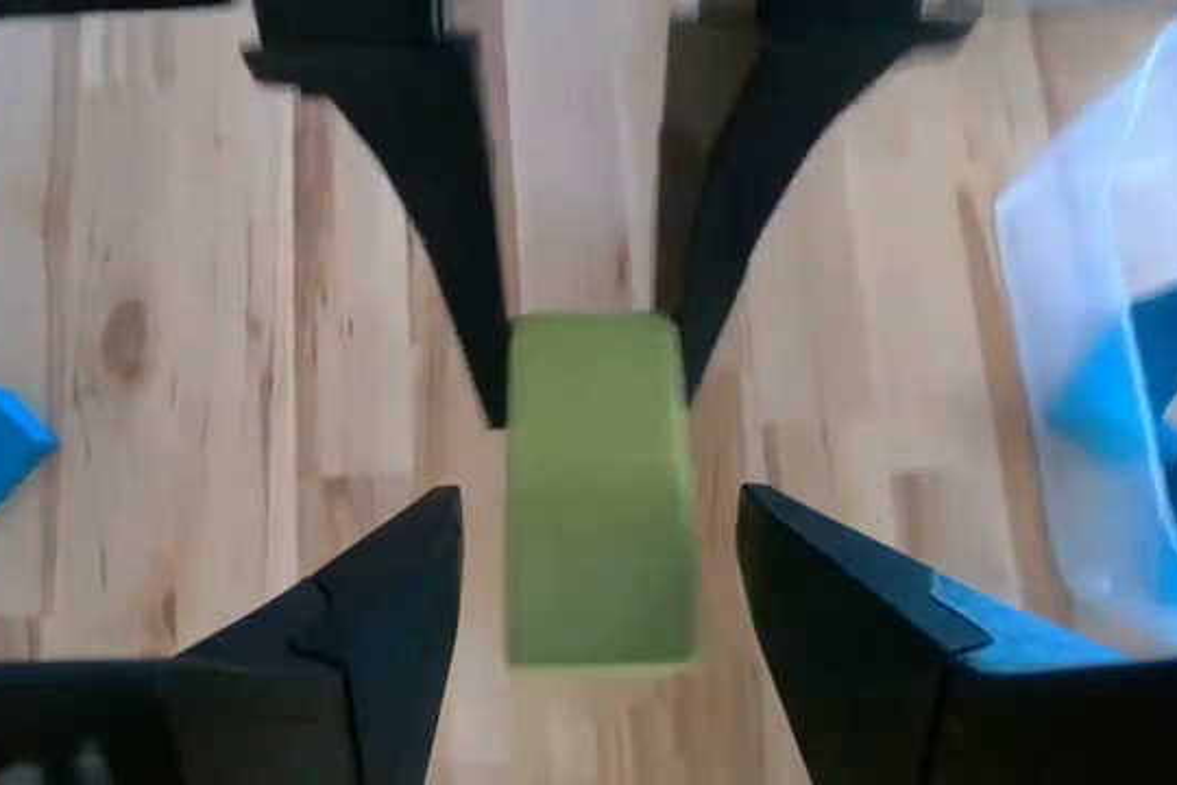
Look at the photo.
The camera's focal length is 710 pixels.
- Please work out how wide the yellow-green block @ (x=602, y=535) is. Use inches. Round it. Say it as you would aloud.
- one inch
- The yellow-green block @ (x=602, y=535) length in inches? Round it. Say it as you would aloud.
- two inches
